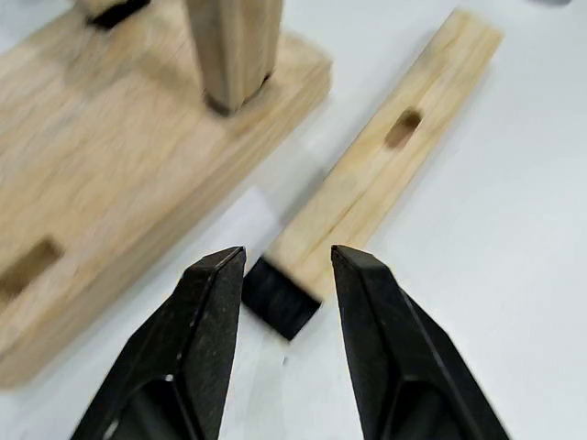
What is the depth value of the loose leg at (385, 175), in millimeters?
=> Around 146 millimeters.
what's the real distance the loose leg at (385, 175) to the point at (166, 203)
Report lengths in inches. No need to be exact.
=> Around 4 inches, point to point.
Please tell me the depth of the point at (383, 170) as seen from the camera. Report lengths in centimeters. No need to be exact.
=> I'd say 15 centimeters.
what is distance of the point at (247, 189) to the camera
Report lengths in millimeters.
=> Its depth is about 158 millimeters.
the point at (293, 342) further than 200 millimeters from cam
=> no
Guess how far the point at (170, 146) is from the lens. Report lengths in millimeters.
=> Roughly 141 millimeters from the viewpoint.
